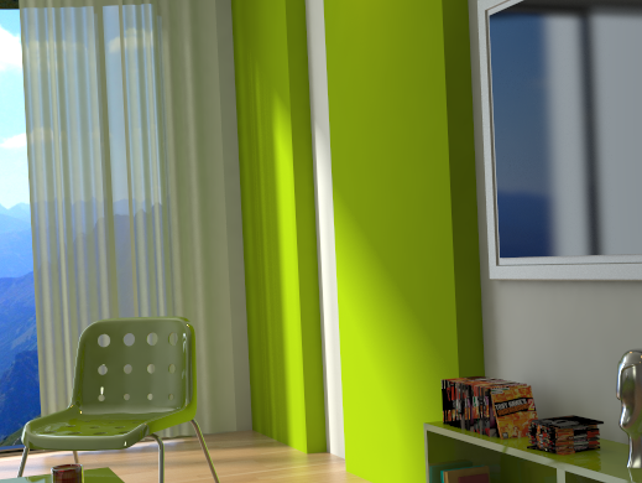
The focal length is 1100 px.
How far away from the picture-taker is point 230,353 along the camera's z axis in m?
5.89

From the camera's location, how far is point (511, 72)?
138 inches

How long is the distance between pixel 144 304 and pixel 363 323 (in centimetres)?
165

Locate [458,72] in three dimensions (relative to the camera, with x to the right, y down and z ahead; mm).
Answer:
(473, -580, 3790)

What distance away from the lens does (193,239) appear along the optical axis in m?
5.88

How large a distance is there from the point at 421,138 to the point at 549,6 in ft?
2.69

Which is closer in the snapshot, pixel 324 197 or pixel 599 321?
pixel 599 321

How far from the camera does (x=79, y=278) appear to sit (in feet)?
18.6

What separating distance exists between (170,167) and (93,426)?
237 centimetres

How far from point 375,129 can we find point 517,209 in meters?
1.00

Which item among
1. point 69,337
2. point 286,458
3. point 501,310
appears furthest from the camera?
point 69,337

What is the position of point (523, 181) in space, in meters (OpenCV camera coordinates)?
(0.64, -0.19, 3.45)

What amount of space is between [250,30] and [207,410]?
2.02 metres

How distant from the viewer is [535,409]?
3.29 m

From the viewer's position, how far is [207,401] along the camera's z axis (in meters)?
5.84

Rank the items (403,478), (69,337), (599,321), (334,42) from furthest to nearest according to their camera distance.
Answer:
(69,337) → (334,42) → (403,478) → (599,321)

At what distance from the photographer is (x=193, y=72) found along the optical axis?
587cm

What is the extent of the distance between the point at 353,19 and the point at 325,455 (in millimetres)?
2041

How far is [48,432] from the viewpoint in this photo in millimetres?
3610

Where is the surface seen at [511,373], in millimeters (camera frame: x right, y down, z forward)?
(634, 438, 3624)

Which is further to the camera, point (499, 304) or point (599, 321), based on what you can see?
point (499, 304)

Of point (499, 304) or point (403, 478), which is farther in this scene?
point (403, 478)

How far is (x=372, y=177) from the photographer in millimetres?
4383
